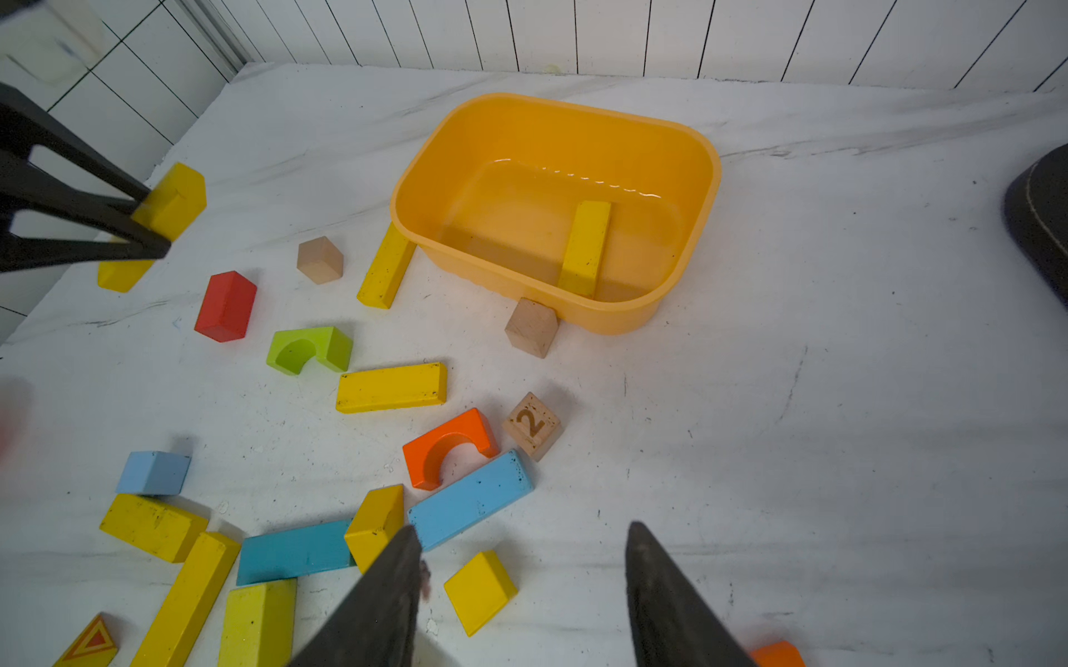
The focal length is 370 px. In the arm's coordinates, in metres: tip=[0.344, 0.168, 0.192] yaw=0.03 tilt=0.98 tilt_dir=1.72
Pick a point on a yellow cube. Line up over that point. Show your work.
Yellow cube: pixel (480, 589)
Going straight down, the gripper lands at: (566, 552)
Error right in the image ≈ -0.051 m
Error up in the image ≈ -0.018 m
Image right, in the arm's axes = (cos(yaw), sin(yaw)) = (cos(0.03), sin(0.03)) = (1.000, 0.030)
Image up, in the arm's axes = (-sin(yaw), cos(yaw)) = (-0.030, 1.000)
Move = error right × image right + error up × image up = -0.051 × (1.000, 0.030) + (-0.018) × (-0.030, 1.000) = (-0.050, -0.020) m
Goal = tip + move = (0.344, 0.168) + (-0.050, -0.020) = (0.294, 0.148) m
Distance to move = √((-0.050)² + (-0.020)²) = 0.054 m
Lined up before the move (within 0.02 m)? 0.054 ≥ 0.02, so no
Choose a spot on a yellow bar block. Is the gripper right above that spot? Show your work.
Yellow bar block: pixel (168, 640)
Going straight down, the gripper lands at: (566, 552)
Error right in the image ≈ -0.278 m
Error up in the image ≈ -0.054 m
Image right, in the arm's axes = (cos(yaw), sin(yaw)) = (cos(0.03), sin(0.03)) = (1.000, 0.030)
Image up, in the arm's axes = (-sin(yaw), cos(yaw)) = (-0.030, 1.000)
Move = error right × image right + error up × image up = -0.278 × (1.000, 0.030) + (-0.054) × (-0.030, 1.000) = (-0.276, -0.062) m
Goal = tip + move = (0.344, 0.168) + (-0.276, -0.062) = (0.068, 0.106) m
Distance to move = √((-0.276)² + (-0.062)²) = 0.283 m
Lined up (within 0.02 m)? 0.283 ≥ 0.02, so no
